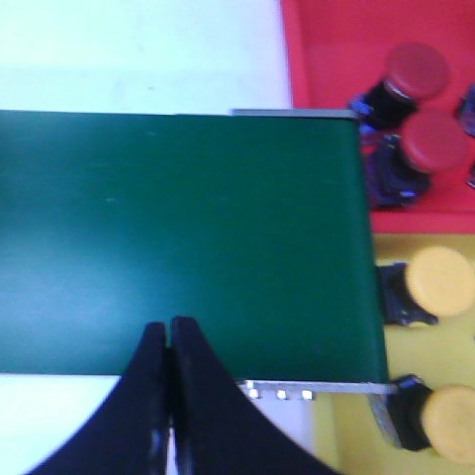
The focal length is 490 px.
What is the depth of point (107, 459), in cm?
6.3
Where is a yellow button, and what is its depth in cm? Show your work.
Pixel: (441, 281)
Edges: (422, 307), (461, 255)
Size in the image = sqrt((461 - 422)^2 + (307 - 255)^2) = 65 px
Actual size ≈ 3.6 cm
Distance from the camera = focal length * actual size / size in the image = 490 * 3.6 / 65 = 27.1 cm
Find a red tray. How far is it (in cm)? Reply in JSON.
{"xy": [340, 40], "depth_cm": 38.9}
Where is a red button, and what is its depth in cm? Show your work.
Pixel: (418, 69)
Edges: (386, 71), (448, 71)
Size in the image = 448 - 386 = 62 px
Actual size ≈ 3.7 cm
Distance from the camera = focal length * actual size / size in the image = 490 * 3.7 / 62 = 29.2 cm
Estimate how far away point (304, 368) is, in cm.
25.3
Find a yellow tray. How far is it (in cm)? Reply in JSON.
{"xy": [441, 353], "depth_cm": 32.8}
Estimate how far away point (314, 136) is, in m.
0.29
